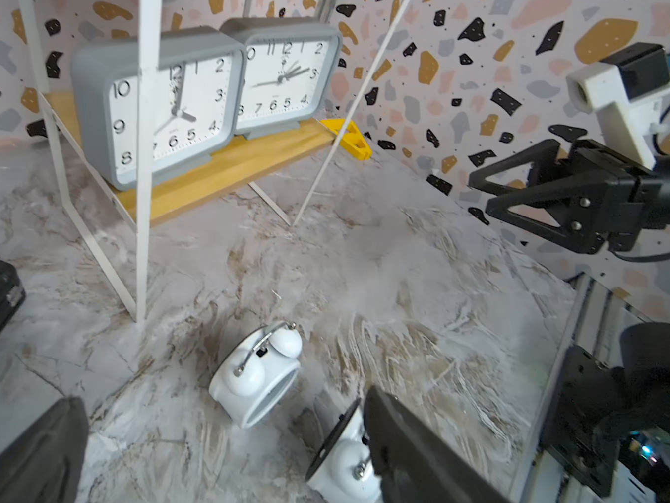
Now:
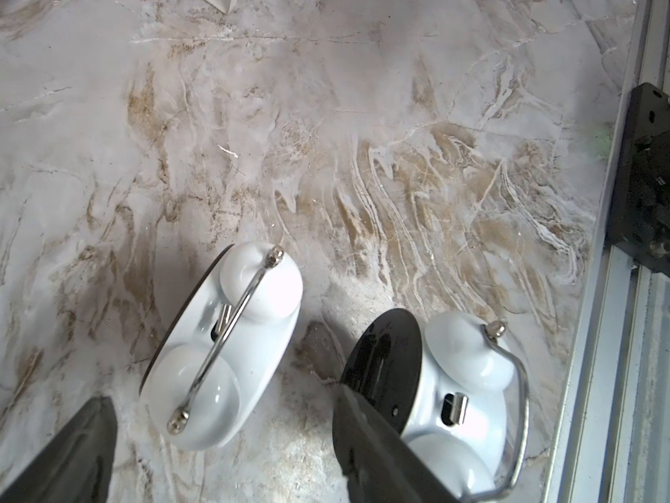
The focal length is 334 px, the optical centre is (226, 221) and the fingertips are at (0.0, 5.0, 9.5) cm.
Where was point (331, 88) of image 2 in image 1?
[343, 280]
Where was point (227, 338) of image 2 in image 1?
[263, 354]
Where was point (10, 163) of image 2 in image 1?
[165, 264]
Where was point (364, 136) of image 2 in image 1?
[360, 313]
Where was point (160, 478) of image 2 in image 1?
[195, 459]
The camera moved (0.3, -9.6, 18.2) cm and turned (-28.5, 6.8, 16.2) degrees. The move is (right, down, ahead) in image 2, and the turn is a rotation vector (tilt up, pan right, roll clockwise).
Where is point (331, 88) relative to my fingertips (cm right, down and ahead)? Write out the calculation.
Same point in image 1: (343, 280)
Lens distortion: small
Without the rotation = (343, 280) rotated by (28.5, -6.8, -16.2) degrees = (293, 81)
Parallax in x = 293 - 331 = -38 px
Pixels from centre = 293 - 226 = 67 px
Depth = (focal length * move right - pixels from centre * move ahead) / parallax = (334 * 0.3 - 67 * 18.2) / (-38) = (100.2 - 1219.4) / (-38) = -1119.2 / (-38) = 29.5 cm
Right of the camera: about 9.3 cm
Down from the camera: about -11.0 cm
From the fingertips = (right, down, depth) - fingertips = (9.3, -11.0, 29.5) - (0.0, 5.0, 9.5) = (9.3, -16.0, 20.0) cm
Between the fingers? no
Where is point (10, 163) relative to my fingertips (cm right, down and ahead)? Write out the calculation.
Same point in image 1: (165, 264)
Lens distortion: small
Without the rotation = (165, 264) rotated by (28.5, -6.8, -16.2) degrees = (109, 116)
Parallax in x = 109 - 10 = 99 px
Pixels from centre = 109 - 226 = -117 px
Depth = (focal length * move right - pixels from centre * move ahead) / parallax = (334 * 0.3 - (-117) * 18.2) / 99 = (100.2 - (-2129.4)) / 99 = 2229.6 / 99 = 22.5 cm
Right of the camera: about -14.6 cm
Down from the camera: about -3.7 cm
From the fingertips = (right, down, depth) - fingertips = (-14.6, -3.7, 22.5) - (0.0, 5.0, 9.5) = (-14.6, -8.7, 13.0) cm
Between the fingers? no
